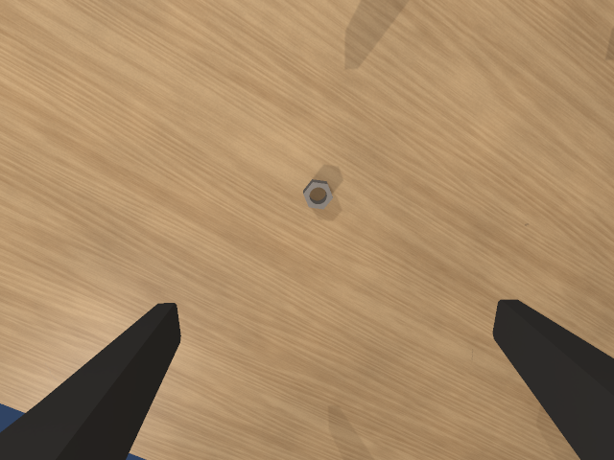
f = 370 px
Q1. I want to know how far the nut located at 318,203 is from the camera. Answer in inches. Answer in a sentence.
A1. The camera is separated from the nut located at 318,203 by 7.3 inches.

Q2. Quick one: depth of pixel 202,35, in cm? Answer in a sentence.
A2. The depth of pixel 202,35 is 16.3 centimetres.

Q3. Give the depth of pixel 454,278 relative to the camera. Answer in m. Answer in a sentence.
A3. The depth of pixel 454,278 is 0.207 metres.

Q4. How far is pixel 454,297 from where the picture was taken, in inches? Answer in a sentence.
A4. The estimated depth of pixel 454,297 from the camera is 8.3 inches.

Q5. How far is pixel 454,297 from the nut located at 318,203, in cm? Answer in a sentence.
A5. A string stretched from pixel 454,297 to the nut located at 318,203 would measure 9.7 centimetres.

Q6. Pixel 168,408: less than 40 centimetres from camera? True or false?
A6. true

